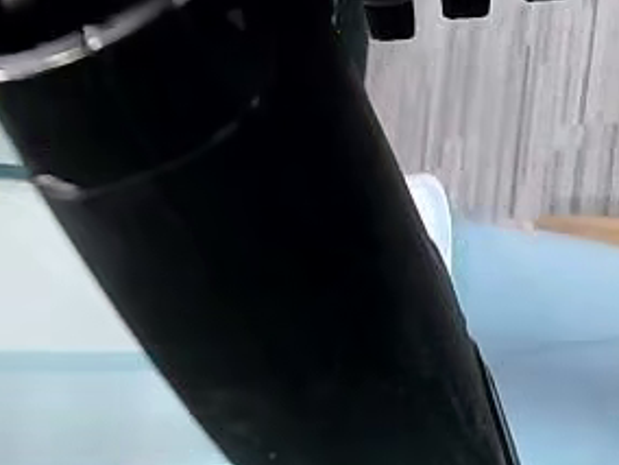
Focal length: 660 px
From the viewpoint of this shot, is point (245, 306) under 4 cm away? Reply YES or NO.
NO

Tell me the distance between the camera and point (232, 123). Give it in cm. Tell me briefly.
Point (232, 123) sits 5.5 cm from the camera.

Which is nearer to us in this shot, point (602, 5) or point (153, 326)? Use a full sentence.
The nearer to the camera, of point (602, 5) and point (153, 326), is point (153, 326).

If I'm looking through this camera, how far away is point (565, 136)? Give it in cm. Tell me briefly.
Point (565, 136) appears at a camera distance of 121.5 cm.

